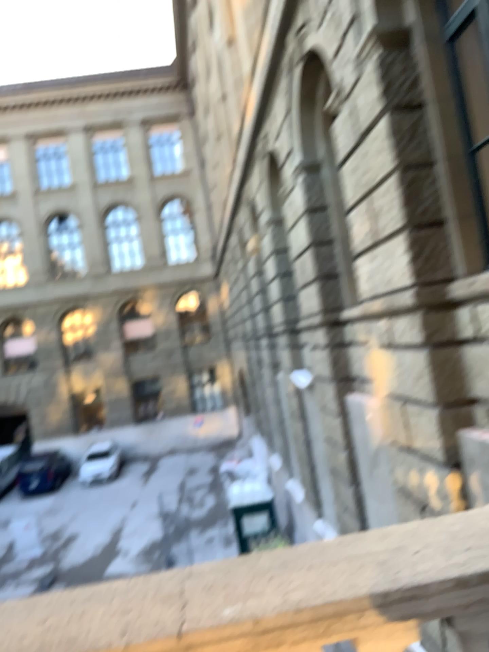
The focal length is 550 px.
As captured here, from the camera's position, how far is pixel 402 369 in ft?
16.1

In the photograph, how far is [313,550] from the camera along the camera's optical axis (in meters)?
1.31

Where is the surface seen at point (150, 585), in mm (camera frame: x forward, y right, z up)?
(1328, -225, -644)

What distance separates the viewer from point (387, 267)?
16.3 feet

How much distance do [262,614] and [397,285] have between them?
13.3ft

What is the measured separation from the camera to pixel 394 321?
16.0ft

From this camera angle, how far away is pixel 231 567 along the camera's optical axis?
134 centimetres

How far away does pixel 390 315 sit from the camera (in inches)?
195

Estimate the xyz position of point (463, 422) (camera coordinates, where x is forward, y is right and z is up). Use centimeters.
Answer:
(456, 183, -86)

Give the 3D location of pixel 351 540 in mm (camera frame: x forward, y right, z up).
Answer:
(1371, 270, -551)

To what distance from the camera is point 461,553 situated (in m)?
1.20

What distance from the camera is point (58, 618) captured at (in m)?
1.18

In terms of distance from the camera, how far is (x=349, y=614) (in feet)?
3.75

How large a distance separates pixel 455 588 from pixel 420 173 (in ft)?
13.6
